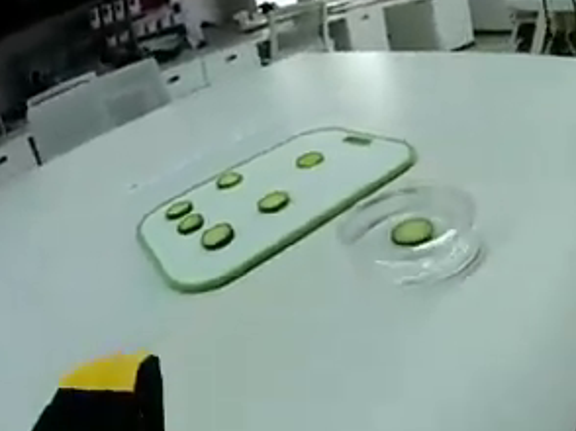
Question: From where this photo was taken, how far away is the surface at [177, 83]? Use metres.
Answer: 2.621 metres

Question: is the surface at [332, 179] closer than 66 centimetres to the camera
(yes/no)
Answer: yes

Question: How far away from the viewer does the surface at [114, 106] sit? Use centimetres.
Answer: 116.4 centimetres

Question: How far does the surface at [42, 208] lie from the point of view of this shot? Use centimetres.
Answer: 67.3 centimetres

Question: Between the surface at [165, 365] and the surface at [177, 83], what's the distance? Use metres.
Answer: 2.624 metres

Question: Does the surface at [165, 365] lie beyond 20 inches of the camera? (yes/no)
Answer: no

